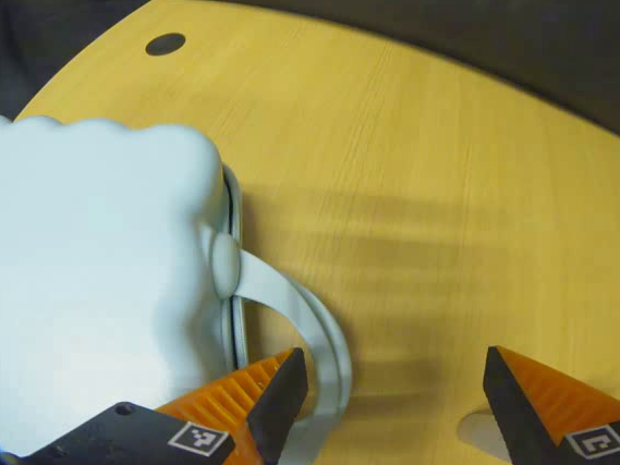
Is the point at <360, 342> or the whitish tube @ <481, 431> the nearer one? Tell me briefly.
Going with the whitish tube @ <481, 431>.

Can you tell how far the point at <548, 213> is from the camera? Answer in a sentence.
That's 28.8 centimeters.

From the camera's viewpoint, is the point at <485, 281> closer in than the point at <494, 132>?
yes

